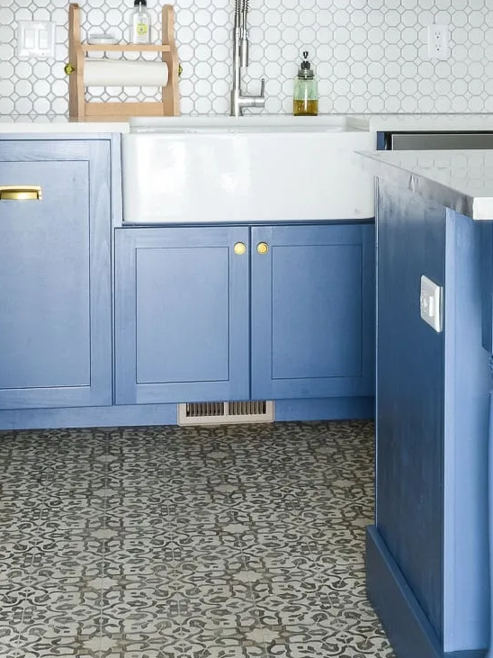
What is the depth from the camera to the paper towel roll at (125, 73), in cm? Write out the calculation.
Opposite edges: (83, 73), (168, 73)
True size across the line of sight: about 28.2 cm
Size in the image = 168 - 83 = 85 px
Focal length: about 1190 px
Distance from the camera = focal length * true size / size in the image = 1190 * 28.2 / 85 = 394.8 cm
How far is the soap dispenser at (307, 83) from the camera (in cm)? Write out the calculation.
Opposite edges: (305, 51), (305, 116)
True size across the line of sight: about 22.9 cm
Size in the image = 116 - 51 = 65 px
Distance from the camera = focal length * true size / size in the image = 1190 * 22.9 / 65 = 419.2 cm
